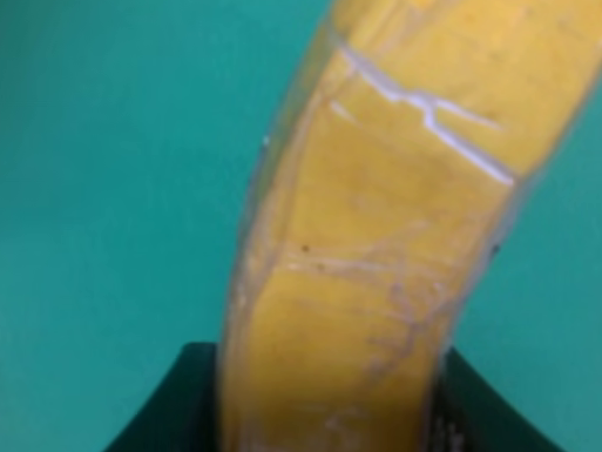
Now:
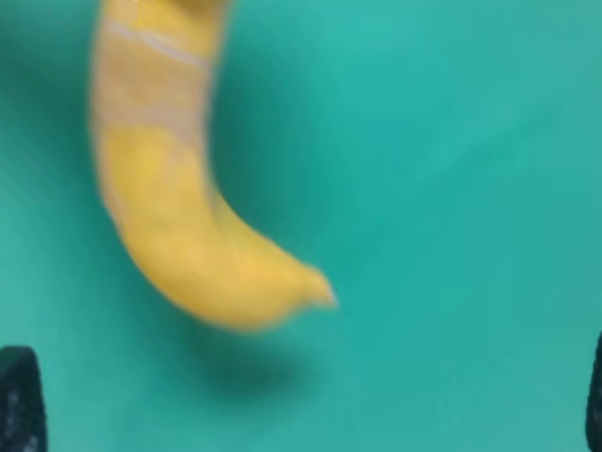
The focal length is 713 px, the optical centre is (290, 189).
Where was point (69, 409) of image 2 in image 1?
[115, 354]
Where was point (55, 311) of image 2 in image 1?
[132, 240]
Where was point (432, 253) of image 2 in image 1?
out of view
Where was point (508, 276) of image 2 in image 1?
out of view
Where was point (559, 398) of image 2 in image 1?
out of view
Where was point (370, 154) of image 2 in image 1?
out of view
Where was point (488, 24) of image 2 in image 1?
out of view
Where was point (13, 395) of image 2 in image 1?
on the gripper
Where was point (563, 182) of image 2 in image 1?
out of view
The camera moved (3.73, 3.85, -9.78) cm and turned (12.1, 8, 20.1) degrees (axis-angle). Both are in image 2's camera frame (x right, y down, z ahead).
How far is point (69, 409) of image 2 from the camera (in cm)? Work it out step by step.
Same point in image 1: (115, 354)
Lens distortion: small
With the camera's turn undone = (115, 354) rotated by (-12.1, -8, -20.1) degrees = (92, 609)
Parallax in y = 609 - 409 = 200 px
Pixels from centre = 609 - 189 = 420 px
Depth = (focal length · move down - pixels from centre · move ahead) / parallax = (713 · 3.85 - 420 · (-9.78)) / 200 = (2745.05 - (-4107.6)) / 200 = 6852.65 / 200 = 34.3 cm
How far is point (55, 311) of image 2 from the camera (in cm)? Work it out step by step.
Same point in image 1: (132, 240)
Lens distortion: small
With the camera's turn undone = (132, 240) rotated by (-12.1, -8, -20.1) degrees = (73, 474)
Parallax in y = 474 - 311 = 163 px
Pixels from centre = 474 - 189 = 285 px
Depth = (focal length · move down - pixels from centre · move ahead) / parallax = (713 · 3.85 - 285 · (-9.78)) / 163 = (2745.05 - (-2787.3)) / 163 = 5532.35 / 163 = 33.9 cm
